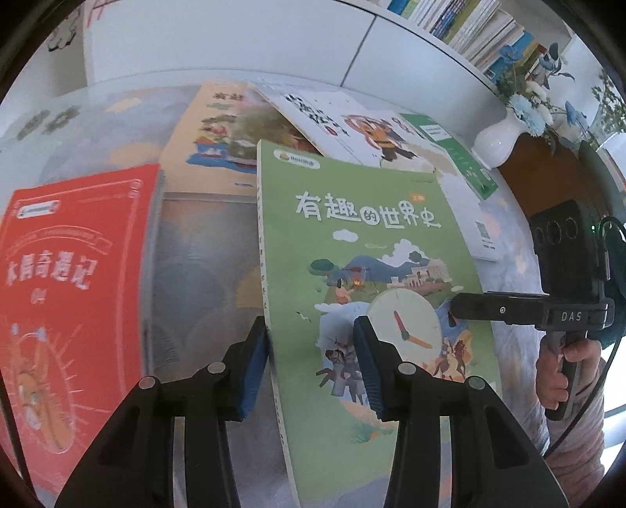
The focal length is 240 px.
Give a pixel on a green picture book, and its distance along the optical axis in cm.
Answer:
(364, 281), 14.4 cm

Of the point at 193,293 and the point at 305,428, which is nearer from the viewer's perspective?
the point at 305,428

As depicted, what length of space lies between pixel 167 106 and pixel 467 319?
14.68 inches

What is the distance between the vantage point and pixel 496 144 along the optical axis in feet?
1.26

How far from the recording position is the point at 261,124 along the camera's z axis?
21.1cm

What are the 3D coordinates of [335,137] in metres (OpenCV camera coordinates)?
(0.026, -0.128, 0.225)

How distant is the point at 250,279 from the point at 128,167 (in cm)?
15.3

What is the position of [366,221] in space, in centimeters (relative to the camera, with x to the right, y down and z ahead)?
(3.9, -2.7, 16.3)

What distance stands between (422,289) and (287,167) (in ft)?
0.42

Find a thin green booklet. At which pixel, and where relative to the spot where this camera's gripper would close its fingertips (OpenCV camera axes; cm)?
(458, 152), offset (29.7, -25.1, 25.0)

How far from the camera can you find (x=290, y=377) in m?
0.11

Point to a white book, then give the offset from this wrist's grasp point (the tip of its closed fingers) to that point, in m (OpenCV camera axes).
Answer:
[352,125], offset (0.052, -0.200, 0.127)

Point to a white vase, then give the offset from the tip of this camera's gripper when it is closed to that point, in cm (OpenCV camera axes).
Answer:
(497,145), offset (43.6, -30.4, 25.3)

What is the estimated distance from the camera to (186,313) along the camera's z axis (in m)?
0.13

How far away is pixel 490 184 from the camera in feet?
1.22

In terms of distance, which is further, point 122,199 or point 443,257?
point 443,257

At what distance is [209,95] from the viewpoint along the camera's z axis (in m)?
0.22

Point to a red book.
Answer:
[74,274]

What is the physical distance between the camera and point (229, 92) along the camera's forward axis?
0.775 feet

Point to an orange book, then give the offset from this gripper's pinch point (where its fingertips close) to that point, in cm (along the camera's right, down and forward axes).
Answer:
[211,145], offset (-8.6, -13.6, 5.0)

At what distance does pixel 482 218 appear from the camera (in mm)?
272

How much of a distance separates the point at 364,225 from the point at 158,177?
143mm

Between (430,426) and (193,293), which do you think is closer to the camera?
(430,426)
